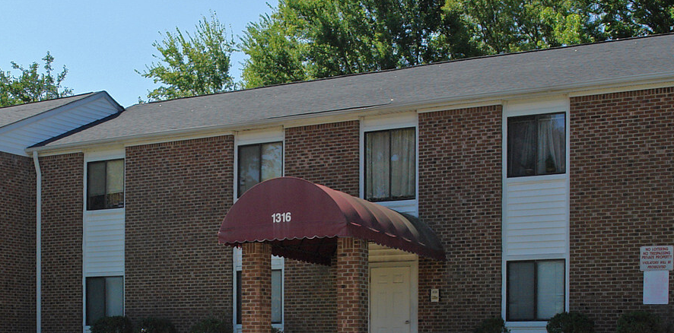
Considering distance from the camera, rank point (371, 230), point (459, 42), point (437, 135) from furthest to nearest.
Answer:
point (459, 42)
point (437, 135)
point (371, 230)

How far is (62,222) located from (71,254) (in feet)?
2.74

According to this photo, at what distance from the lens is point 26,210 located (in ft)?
81.1

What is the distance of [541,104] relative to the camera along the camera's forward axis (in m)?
19.5

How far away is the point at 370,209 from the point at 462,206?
288 centimetres

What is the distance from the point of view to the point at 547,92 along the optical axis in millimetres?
19195

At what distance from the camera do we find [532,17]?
39.3 metres

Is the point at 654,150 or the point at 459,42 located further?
the point at 459,42

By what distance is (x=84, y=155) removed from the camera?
24.5 meters

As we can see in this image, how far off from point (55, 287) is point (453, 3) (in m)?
21.5

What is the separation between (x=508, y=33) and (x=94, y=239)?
21242 millimetres

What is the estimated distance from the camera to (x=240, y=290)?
22.1m

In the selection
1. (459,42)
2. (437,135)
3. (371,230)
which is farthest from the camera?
(459,42)

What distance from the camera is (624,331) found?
17.7 meters

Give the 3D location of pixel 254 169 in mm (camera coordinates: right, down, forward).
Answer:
(-1804, 75, 22272)

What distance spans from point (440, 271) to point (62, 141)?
10.4m

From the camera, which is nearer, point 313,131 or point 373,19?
point 313,131

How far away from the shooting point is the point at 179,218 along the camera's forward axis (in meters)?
22.8

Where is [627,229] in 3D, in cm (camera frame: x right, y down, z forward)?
(507, 111, 1851)

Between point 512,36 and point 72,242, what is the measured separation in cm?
2141

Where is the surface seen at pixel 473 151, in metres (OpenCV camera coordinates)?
(2.58, -0.28, 19.86)

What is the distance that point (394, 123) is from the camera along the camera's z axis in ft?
68.1

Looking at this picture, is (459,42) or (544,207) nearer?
(544,207)
